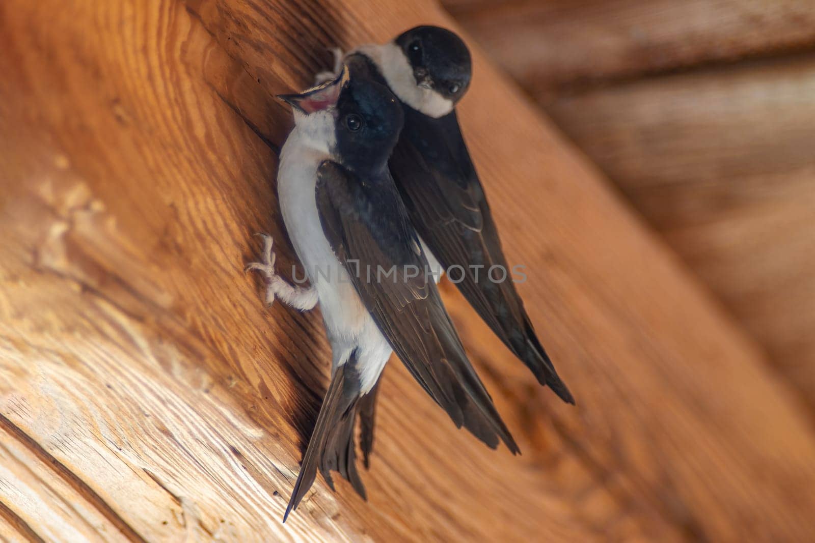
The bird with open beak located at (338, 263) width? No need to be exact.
49 mm
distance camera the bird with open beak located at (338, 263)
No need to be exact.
300 mm
